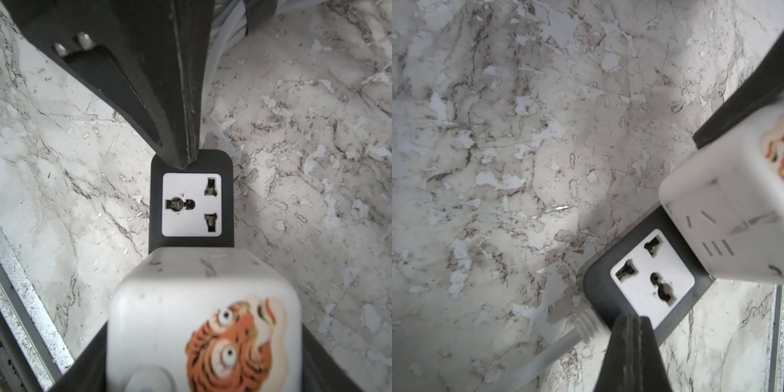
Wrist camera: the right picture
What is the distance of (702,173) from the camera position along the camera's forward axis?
3.07 inches

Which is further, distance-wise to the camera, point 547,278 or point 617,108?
point 617,108

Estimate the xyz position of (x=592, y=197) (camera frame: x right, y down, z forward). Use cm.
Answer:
(0.4, 0.1, 14.1)

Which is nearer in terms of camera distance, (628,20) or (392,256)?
(392,256)

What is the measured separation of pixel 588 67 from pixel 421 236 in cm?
12.8

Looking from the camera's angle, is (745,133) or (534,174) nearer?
(745,133)

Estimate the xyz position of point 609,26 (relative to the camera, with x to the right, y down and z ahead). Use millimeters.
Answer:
(16, -112, 159)

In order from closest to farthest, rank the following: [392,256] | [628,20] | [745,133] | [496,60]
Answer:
[745,133]
[392,256]
[496,60]
[628,20]

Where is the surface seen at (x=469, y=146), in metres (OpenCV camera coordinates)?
(-0.061, -0.024, 0.132)

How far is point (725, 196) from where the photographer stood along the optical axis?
72 mm

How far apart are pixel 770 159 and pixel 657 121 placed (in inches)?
4.18

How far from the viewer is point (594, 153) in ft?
0.475

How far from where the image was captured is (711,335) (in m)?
0.144

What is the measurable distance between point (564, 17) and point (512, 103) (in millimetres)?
68

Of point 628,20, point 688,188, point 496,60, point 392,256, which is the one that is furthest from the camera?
point 628,20

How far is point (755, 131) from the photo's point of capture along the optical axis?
0.062 m

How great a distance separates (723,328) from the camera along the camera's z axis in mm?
147

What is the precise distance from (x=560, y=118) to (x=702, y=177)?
0.096m

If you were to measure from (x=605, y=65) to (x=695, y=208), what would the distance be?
0.115 metres

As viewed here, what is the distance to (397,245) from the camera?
0.121 m

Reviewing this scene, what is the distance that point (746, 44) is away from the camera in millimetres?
188

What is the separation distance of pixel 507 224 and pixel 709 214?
10.3 cm

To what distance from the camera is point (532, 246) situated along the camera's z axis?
131 mm
